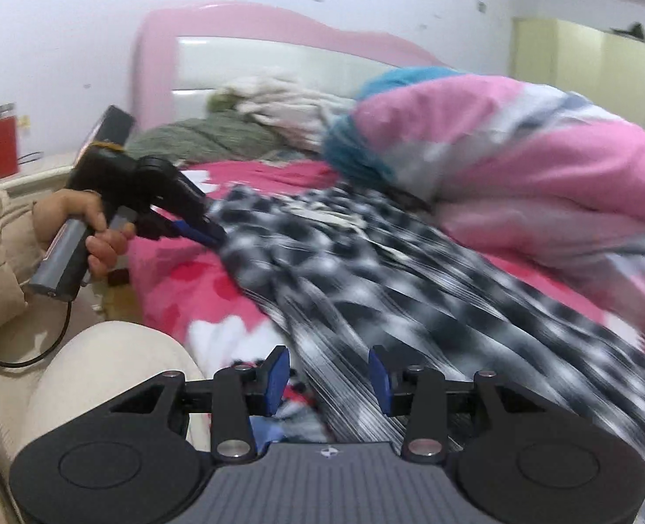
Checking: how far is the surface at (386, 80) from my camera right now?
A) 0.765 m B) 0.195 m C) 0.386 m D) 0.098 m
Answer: A
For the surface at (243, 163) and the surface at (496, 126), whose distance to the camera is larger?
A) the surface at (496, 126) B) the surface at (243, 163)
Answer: B
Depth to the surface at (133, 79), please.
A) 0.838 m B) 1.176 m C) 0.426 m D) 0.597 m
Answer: A
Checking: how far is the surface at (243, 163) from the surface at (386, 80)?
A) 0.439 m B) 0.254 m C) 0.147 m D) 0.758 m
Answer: A
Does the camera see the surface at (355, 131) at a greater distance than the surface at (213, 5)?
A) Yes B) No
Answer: B
